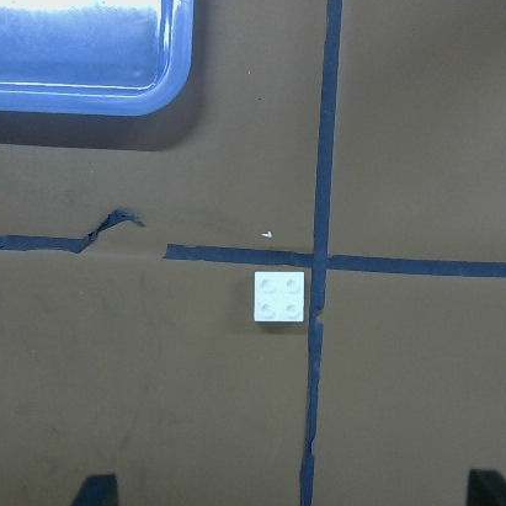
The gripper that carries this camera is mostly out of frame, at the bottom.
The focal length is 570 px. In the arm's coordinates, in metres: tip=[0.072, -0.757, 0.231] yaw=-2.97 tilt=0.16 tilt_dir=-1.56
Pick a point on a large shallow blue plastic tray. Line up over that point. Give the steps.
Large shallow blue plastic tray: at (90, 49)
Spot straight below the gripper: (258, 383)
Offset right in the image ~ -0.107 m
Offset up in the image ~ 0.227 m
Image right, in the arm's axes = (cos(yaw), sin(yaw)) = (cos(-2.97), sin(-2.97)) = (-0.985, -0.171)
Image up, in the arm's axes = (-sin(yaw), cos(yaw)) = (0.171, -0.985)
Move = offset right * image right + offset up * image up = -0.107 * (-0.985, -0.171) + 0.227 * (0.171, -0.985) = (0.144, -0.205) m
New position = tip + move = (0.072, -0.757) + (0.144, -0.205) = (0.216, -0.962) m
Distance to move = sqrt(0.144**2 + (-0.205)**2) = 0.251 m
Lined up before the move (within 0.02 m)? 0.251 >= 0.02, so no
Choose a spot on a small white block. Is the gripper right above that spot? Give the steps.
Small white block: at (278, 292)
Spot straight below the gripper: (258, 383)
Offset right in the image ~ 0.013 m
Offset up in the image ~ 0.060 m
Image right, in the arm's axes = (cos(yaw), sin(yaw)) = (cos(-2.97), sin(-2.97)) = (-0.985, -0.171)
Image up, in the arm's axes = (-sin(yaw), cos(yaw)) = (0.171, -0.985)
Move = offset right * image right + offset up * image up = 0.013 * (-0.985, -0.171) + 0.060 * (0.171, -0.985) = (-0.003, -0.061) m
New position = tip + move = (0.072, -0.757) + (-0.003, -0.061) = (0.069, -0.818) m
Distance to move = sqrt((-0.003)**2 + (-0.061)**2) = 0.061 m
Lined up (within 0.02 m)? 0.061 >= 0.02, so no
